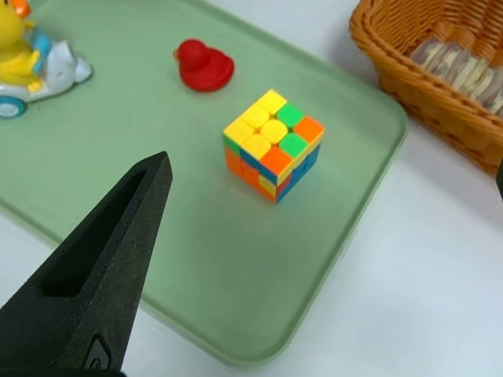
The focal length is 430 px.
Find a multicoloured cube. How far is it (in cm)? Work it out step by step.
Pixel: (273, 135)
Opposite edges: (243, 180), (298, 109)
Span in the image = sqrt((298 - 243)^2 + (180 - 109)^2) = 90 px
Actual span ≈ 7.3 cm
Depth = focal length * actual span / span in the image = 430 * 7.3 / 90 = 34.9 cm
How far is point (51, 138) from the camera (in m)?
0.363
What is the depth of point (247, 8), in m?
0.447
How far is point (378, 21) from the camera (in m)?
0.357
